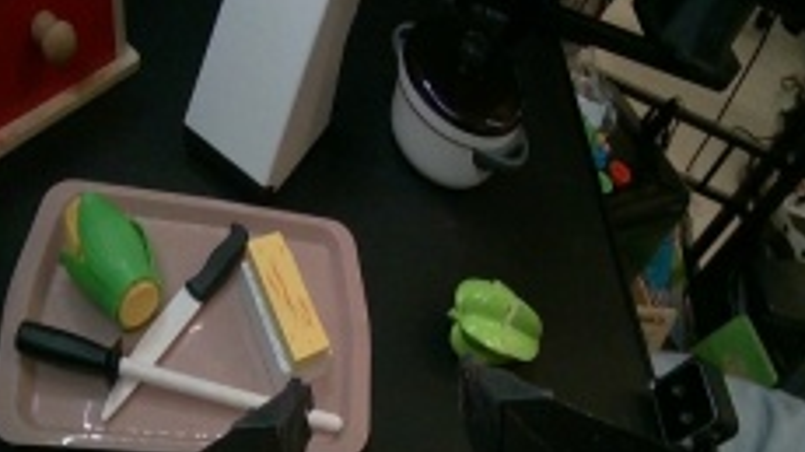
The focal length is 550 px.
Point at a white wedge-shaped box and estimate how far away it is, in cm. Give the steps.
Position in the image: (271, 33)
Edge pixels: (214, 23), (340, 64)
Apparent span = √((340 − 214)² + (64 − 23)²) = 133 px
Actual span ≈ 9.9 cm
Distance = focal length × actual span ÷ apparent span = 550 × 9.9 ÷ 133 = 40.9 cm
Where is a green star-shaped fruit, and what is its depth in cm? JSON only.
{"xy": [498, 320], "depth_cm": 41.5}
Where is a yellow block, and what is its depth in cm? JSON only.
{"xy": [285, 296], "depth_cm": 37.6}
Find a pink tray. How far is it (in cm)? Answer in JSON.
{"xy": [54, 383], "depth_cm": 33.4}
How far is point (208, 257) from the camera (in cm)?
38.9
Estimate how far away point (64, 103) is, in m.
0.423
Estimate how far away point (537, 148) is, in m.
0.587
